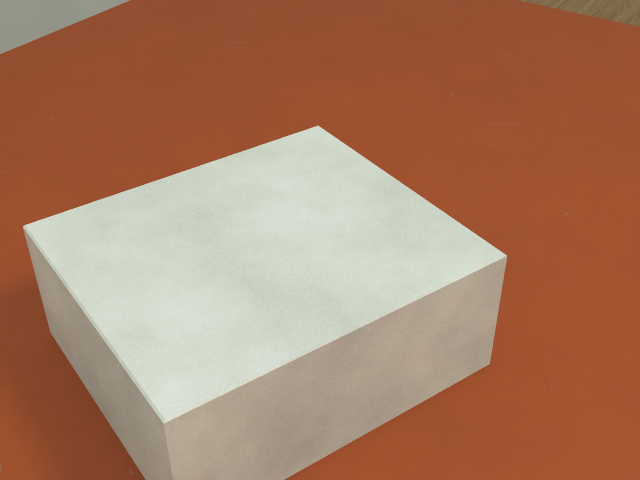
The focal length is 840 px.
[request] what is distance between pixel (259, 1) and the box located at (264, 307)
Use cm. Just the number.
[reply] 42.6
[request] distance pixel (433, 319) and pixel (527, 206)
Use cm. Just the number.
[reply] 15.0
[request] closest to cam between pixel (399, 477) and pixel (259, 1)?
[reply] pixel (399, 477)
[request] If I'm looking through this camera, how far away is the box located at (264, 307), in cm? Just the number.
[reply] 27.3
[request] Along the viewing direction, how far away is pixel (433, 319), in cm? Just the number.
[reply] 28.8
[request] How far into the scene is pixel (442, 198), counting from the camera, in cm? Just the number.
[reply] 42.3
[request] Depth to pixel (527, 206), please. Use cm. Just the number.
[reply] 41.7
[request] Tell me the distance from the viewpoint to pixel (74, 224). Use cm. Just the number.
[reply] 31.1
